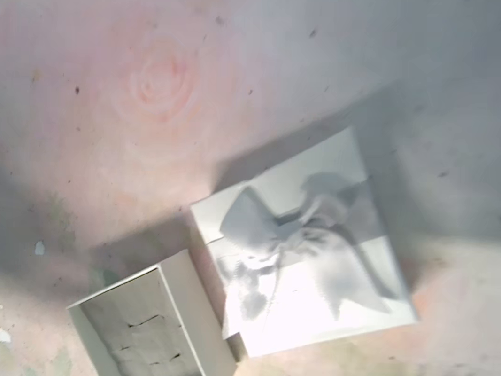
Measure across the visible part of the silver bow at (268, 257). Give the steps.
True size ≈ 5.8 cm
Edge pixels: (217, 265), (351, 245)
Apparent size = √((351 − 217)² + (265 − 245)²) = 135 px
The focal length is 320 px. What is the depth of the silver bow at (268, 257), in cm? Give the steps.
Depth = focal length × true size ÷ apparent size = 320 × 5.8 ÷ 135 = 13.7 cm
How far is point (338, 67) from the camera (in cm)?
13.7
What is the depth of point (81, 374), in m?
0.238
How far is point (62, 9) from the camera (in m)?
0.181
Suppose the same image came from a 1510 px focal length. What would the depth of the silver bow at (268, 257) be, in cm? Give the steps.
Depth = focal length × true size ÷ apparent size = 1510 × 5.8 ÷ 135 = 64.9 cm
